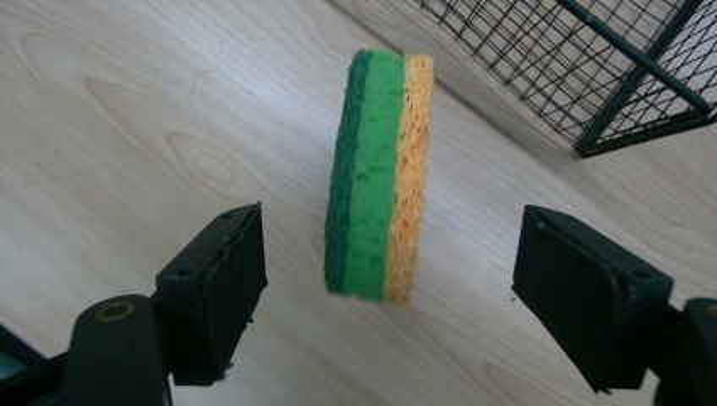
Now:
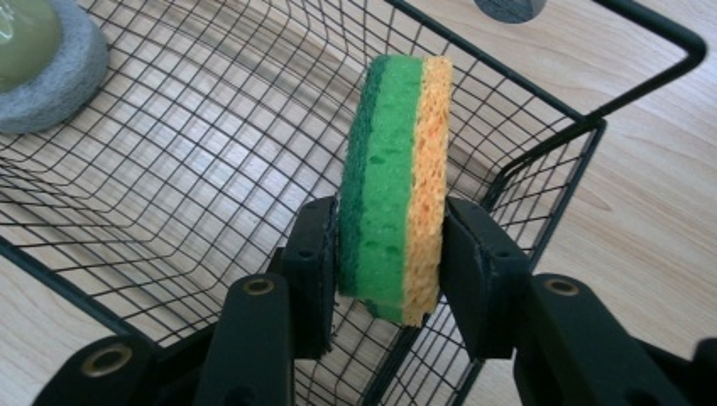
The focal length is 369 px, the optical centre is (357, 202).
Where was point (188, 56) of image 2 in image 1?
out of view
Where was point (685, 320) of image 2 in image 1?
out of view
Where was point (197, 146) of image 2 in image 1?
out of view
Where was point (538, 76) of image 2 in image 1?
out of view
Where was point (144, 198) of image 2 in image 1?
out of view
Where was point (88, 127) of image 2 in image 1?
out of view
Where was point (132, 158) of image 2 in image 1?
out of view
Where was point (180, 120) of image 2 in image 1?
out of view
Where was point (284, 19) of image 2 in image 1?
out of view
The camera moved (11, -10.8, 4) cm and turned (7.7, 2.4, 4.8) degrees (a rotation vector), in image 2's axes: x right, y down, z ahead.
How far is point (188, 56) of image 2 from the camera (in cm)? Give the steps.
In image 1: out of view, so can't triangulate
Estimated depth: about 21.1 cm
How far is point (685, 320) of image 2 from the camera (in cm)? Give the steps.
In image 1: out of view, so can't triangulate
Estimated depth: about 19.4 cm
